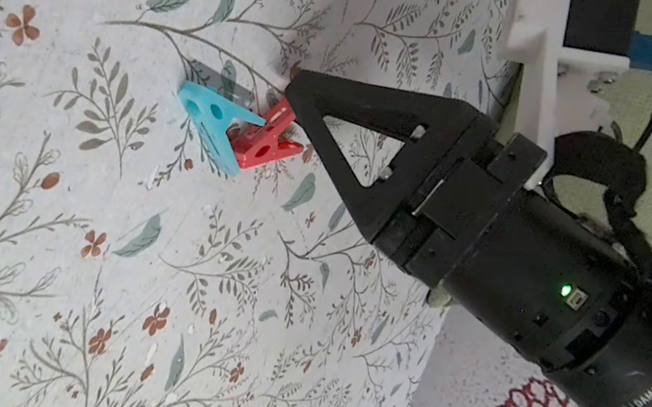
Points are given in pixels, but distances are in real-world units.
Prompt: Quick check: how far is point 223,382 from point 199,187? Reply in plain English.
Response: It comes to 142 millimeters.

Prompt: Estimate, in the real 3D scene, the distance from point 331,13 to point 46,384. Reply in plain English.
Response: They're about 225 millimeters apart.

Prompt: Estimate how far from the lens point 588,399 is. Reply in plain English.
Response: About 254 millimeters from the camera.

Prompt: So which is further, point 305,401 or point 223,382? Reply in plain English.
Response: My answer is point 305,401.

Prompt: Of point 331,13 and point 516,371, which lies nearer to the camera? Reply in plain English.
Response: Point 331,13.

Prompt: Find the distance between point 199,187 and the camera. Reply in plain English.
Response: Somewhere near 269 millimeters.

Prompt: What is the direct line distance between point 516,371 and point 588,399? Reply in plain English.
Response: 560 millimeters

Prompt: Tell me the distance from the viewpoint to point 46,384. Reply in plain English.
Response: I'd say 227 millimeters.

